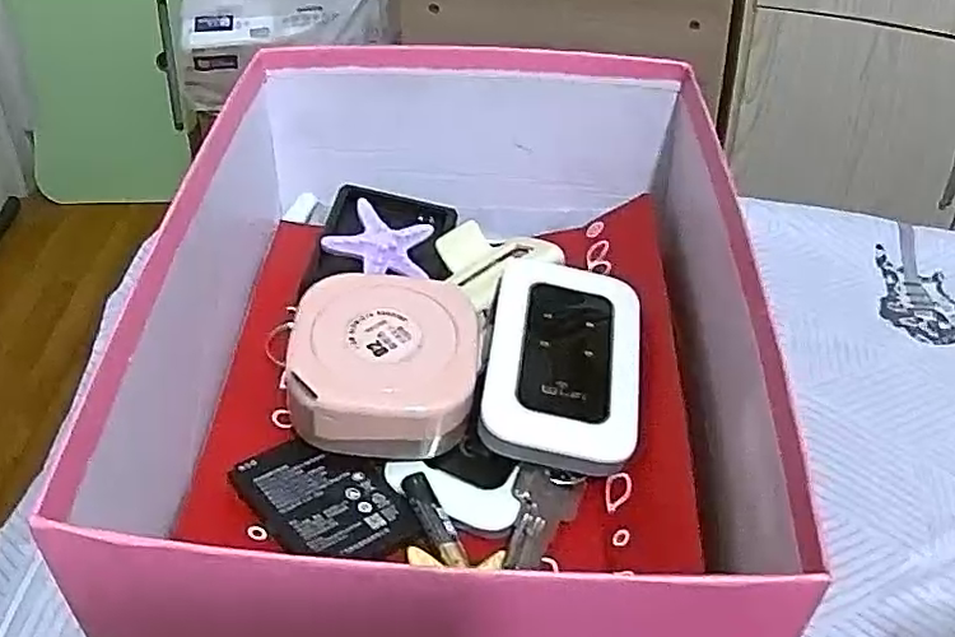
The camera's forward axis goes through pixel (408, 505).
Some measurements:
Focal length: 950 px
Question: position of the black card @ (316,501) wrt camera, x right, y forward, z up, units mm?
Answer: -34, 351, -22

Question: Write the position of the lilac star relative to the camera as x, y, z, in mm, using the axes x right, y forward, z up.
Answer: -10, 426, 88

